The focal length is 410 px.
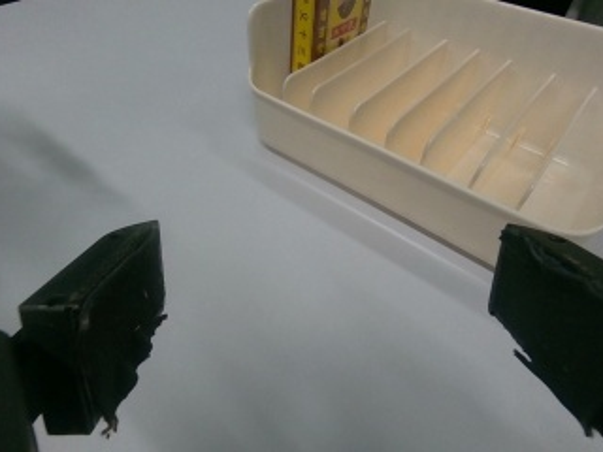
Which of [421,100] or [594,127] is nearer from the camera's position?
[421,100]

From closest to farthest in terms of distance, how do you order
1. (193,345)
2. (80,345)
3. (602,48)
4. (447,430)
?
(80,345) → (447,430) → (193,345) → (602,48)

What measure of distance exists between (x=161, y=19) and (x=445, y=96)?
35.0 cm

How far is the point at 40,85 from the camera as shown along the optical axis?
35.6cm

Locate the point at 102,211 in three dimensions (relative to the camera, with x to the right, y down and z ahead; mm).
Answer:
(-128, -9, 258)

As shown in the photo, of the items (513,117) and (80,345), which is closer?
(80,345)

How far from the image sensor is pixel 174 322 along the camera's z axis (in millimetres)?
208

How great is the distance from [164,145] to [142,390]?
0.18 meters

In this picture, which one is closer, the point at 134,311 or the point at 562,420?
the point at 134,311

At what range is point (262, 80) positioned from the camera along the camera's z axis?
0.29 metres

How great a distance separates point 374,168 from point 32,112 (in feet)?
0.93

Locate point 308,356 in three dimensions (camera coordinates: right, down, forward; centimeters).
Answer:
(0.3, 6.4, 20.0)

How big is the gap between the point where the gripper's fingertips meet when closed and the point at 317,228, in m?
0.14

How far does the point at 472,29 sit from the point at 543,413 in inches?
9.70

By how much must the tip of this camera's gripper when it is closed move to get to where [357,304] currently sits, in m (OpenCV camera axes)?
(0.025, 0.036, 0.109)

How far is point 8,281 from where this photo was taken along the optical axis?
0.22m

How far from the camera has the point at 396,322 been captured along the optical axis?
215mm

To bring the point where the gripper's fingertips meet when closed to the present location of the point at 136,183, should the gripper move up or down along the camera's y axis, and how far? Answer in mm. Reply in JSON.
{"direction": "up", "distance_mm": 36}

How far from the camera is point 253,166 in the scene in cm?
29.3

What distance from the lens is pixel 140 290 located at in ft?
0.26

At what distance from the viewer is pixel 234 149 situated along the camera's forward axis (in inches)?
12.03

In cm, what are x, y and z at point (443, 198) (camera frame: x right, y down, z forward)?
(7.6, -1.5, 22.3)

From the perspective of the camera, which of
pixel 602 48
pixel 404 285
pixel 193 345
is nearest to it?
pixel 193 345

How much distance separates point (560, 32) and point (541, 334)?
26.1 cm

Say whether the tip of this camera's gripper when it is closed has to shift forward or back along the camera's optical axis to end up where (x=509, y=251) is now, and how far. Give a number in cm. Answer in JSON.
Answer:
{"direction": "back", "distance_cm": 2.5}

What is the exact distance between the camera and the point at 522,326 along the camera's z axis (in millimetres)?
86

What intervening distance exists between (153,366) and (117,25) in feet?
1.33
